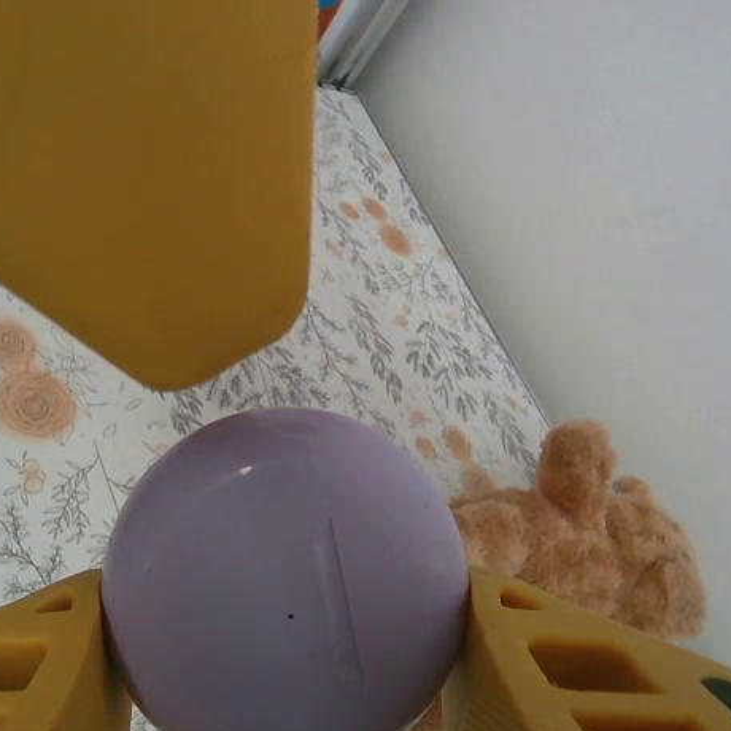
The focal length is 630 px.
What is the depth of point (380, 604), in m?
0.08
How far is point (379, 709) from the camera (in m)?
0.08
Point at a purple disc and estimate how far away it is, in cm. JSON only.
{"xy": [286, 584], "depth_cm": 7.6}
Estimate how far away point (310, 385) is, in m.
0.47
